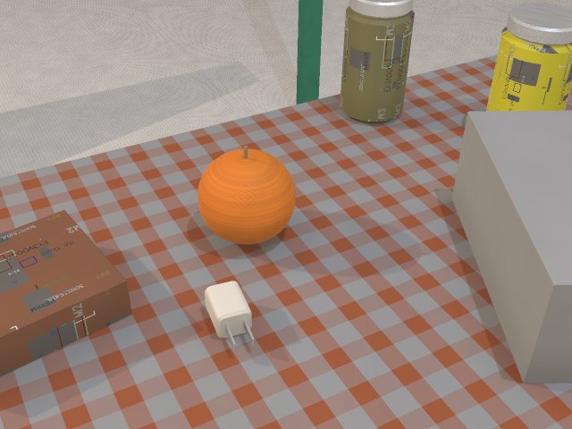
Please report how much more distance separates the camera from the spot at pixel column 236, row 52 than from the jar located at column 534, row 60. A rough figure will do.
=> approximately 187 centimetres
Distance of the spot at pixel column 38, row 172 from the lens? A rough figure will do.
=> approximately 66 centimetres
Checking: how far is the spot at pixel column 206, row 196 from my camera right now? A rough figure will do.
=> approximately 55 centimetres
